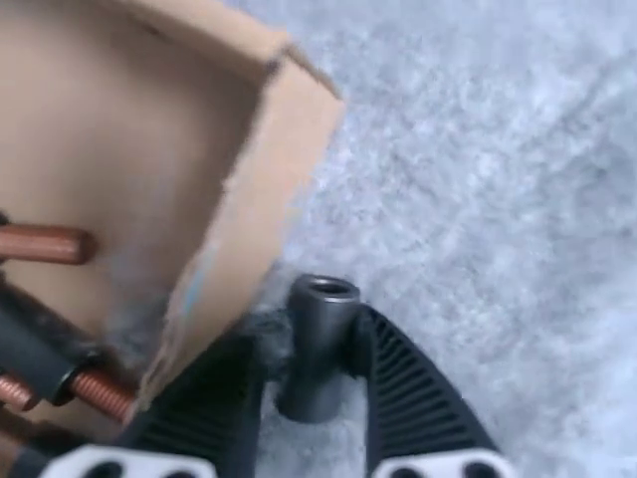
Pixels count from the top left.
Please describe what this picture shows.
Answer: A gripper with two dark, ridged fingers is positioned around a dark tubular piece on a mottled grey surface, beside an open cardboard box containing copper-coloured rods and dark parts.
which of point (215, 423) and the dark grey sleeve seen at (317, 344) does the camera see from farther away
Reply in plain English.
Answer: The dark grey sleeve seen at (317, 344) is deeper.
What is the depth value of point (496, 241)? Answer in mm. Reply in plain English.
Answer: Depth: 118 millimetres.
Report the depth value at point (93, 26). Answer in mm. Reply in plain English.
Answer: Estimated at 126 millimetres.
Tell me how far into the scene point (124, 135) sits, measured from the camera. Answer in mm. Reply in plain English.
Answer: About 131 millimetres.
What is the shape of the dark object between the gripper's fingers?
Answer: It is cylindrical, with a round opening at its top end.
